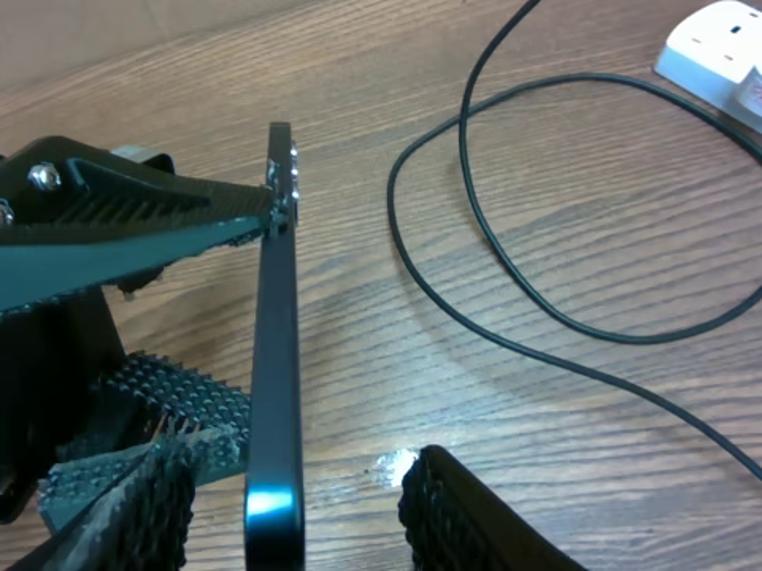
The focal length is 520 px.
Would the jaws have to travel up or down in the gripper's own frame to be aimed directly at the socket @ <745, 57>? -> up
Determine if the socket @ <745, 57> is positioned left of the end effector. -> no
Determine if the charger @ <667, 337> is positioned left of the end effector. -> no
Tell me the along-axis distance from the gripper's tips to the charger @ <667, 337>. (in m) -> 0.180 m
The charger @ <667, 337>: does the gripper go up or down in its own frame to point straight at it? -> down
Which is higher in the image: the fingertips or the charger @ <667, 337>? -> the charger @ <667, 337>
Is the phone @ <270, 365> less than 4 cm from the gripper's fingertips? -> yes
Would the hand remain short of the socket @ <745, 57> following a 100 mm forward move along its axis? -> yes
